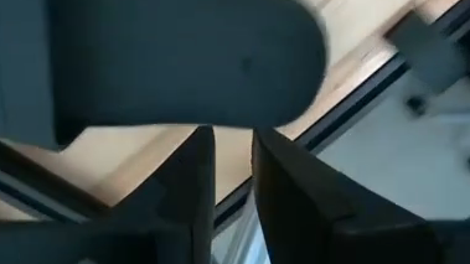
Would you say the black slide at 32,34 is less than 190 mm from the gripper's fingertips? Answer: yep
